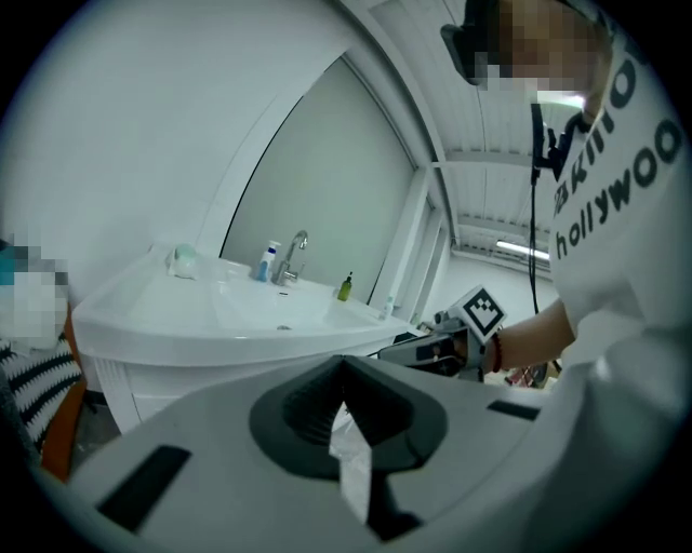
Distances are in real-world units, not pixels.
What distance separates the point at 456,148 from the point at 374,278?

196.1 cm

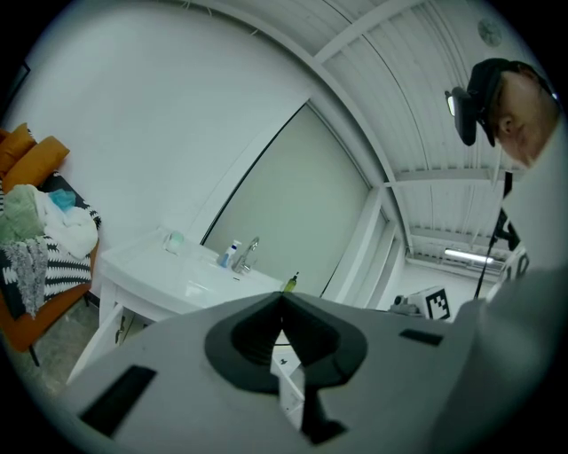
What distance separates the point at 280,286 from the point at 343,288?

101.2 cm

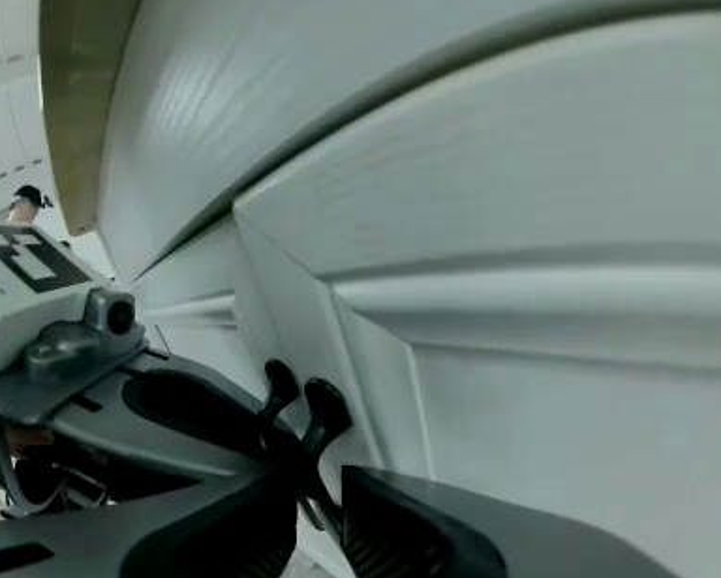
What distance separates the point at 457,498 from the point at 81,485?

15.1 cm

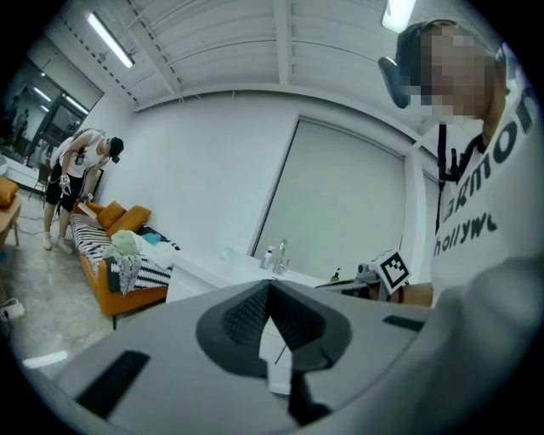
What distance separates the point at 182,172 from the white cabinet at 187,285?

118.1 cm

